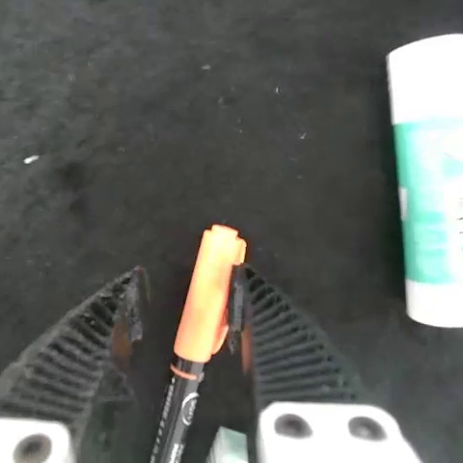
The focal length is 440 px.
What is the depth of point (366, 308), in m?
0.149
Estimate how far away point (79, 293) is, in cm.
14.4
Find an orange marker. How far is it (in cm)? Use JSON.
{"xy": [204, 299], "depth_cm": 13.4}
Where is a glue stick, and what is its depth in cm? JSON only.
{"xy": [435, 178], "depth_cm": 12.6}
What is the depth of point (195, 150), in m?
0.141
